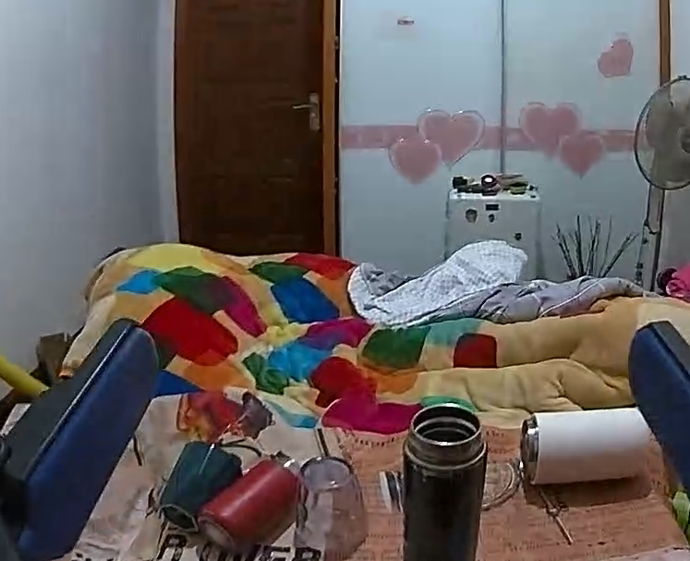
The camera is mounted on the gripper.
Comparing the spot at pixel (635, 228) and the spot at pixel (56, 523), the smaller distance from the camera belongs to the spot at pixel (56, 523).
Comparing the spot at pixel (339, 159) and the spot at pixel (338, 326), the smaller distance from the camera belongs to the spot at pixel (338, 326).
Comparing the spot at pixel (481, 23) and the spot at pixel (561, 483), the smaller distance from the camera belongs to the spot at pixel (561, 483).
